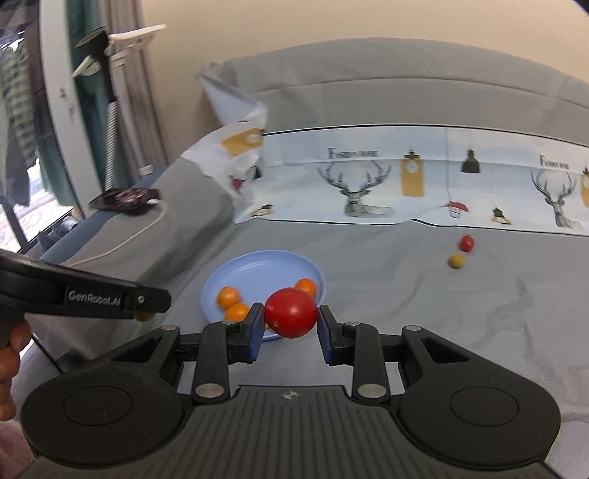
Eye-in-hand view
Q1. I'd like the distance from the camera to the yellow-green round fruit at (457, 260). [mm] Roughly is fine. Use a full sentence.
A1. The yellow-green round fruit at (457, 260) lies at roughly 434 mm from the camera.

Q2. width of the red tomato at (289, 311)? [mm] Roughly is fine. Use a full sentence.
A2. For the red tomato at (289, 311), the width is 26 mm.

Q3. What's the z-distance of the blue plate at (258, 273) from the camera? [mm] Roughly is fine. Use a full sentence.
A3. The depth of the blue plate at (258, 273) is 484 mm.

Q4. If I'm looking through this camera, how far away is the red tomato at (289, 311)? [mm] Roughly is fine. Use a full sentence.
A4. The camera sees the red tomato at (289, 311) at a depth of 131 mm.

